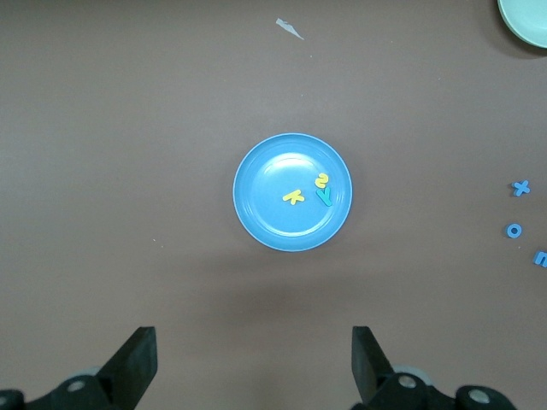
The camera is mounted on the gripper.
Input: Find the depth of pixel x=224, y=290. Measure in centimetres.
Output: Around 59.2 cm.
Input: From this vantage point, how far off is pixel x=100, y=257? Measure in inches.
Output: The depth is 23.2 in.
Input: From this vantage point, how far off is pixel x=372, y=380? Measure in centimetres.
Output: Close to 11.7 cm.
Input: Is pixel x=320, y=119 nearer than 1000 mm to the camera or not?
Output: Yes.
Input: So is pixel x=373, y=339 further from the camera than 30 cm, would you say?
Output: No.
